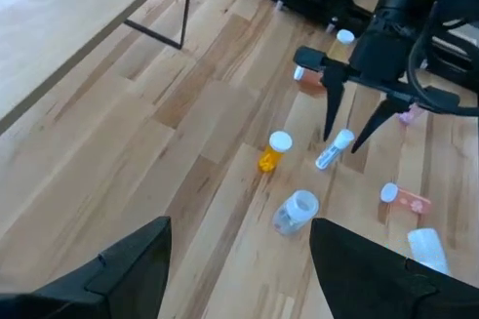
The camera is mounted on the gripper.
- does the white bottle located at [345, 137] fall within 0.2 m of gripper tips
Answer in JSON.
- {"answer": false}
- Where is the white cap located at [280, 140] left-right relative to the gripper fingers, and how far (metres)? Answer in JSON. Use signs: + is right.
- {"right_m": 0.06}
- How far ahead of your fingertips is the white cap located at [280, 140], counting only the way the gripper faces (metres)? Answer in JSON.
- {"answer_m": 0.27}
